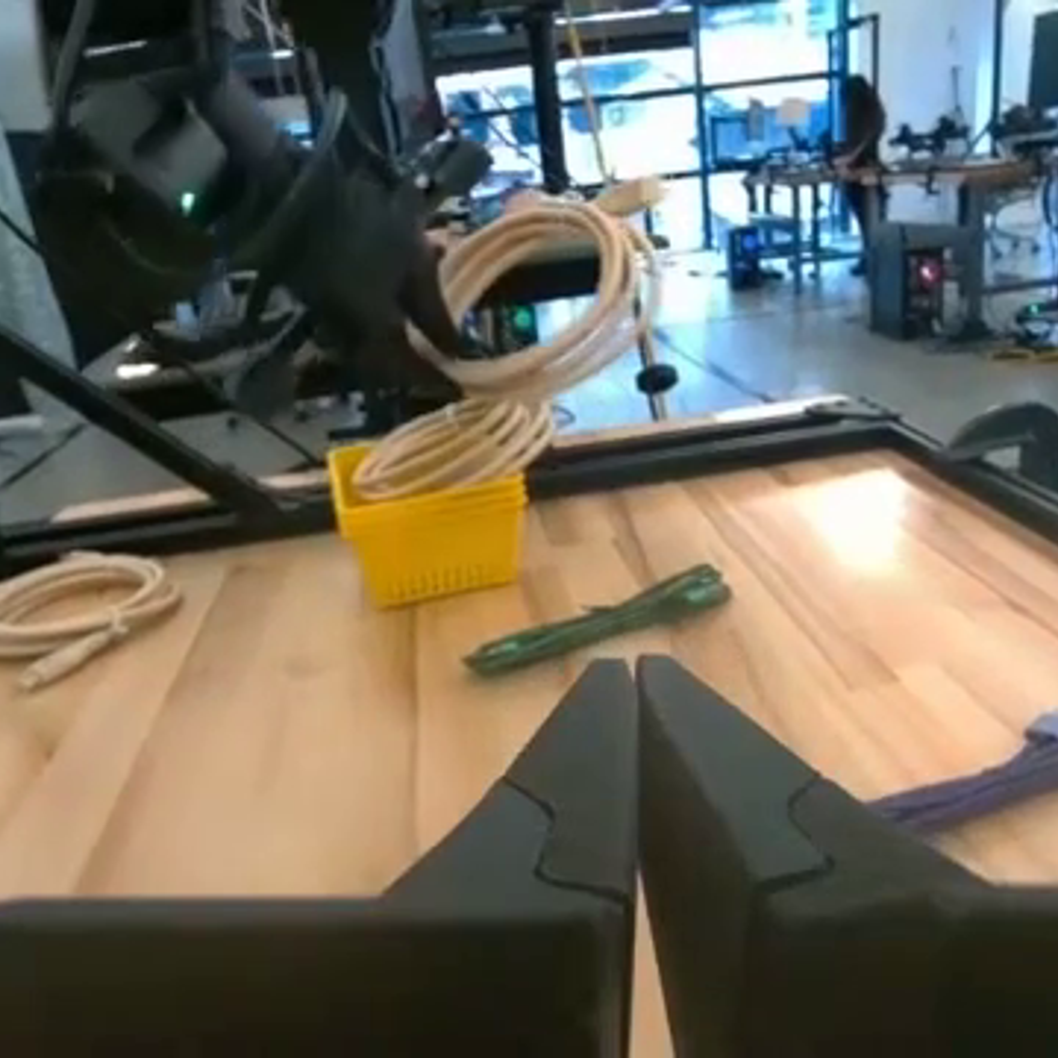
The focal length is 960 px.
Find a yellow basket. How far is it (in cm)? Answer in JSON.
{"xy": [439, 542], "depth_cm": 58.9}
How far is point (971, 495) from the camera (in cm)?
66.7
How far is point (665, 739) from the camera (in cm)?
8.4
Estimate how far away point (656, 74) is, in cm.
489.4
